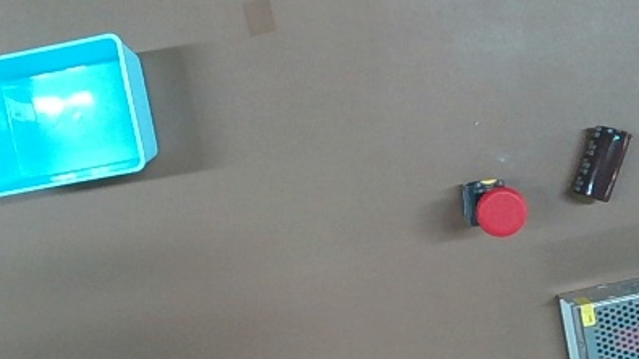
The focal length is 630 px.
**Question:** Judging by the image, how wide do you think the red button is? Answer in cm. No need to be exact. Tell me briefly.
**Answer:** I'd say 4cm.

